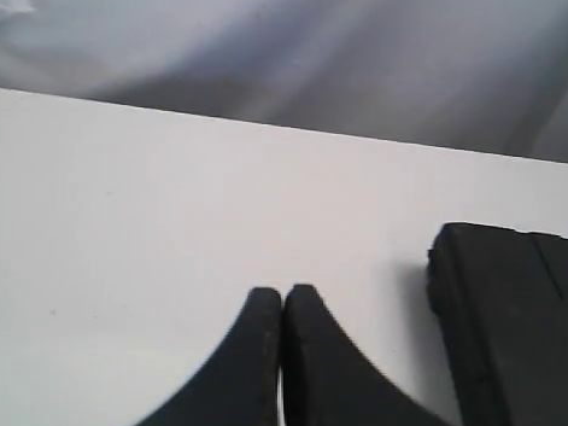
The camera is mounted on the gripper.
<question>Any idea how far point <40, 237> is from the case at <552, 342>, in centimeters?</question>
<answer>39 cm.</answer>
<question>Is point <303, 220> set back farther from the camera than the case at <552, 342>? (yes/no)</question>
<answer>Yes.</answer>
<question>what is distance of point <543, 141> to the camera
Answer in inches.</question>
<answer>37 in.</answer>
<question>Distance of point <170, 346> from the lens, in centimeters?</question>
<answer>42 cm.</answer>
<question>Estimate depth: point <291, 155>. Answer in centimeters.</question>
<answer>61 cm.</answer>
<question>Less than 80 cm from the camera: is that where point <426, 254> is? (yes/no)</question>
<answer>Yes.</answer>
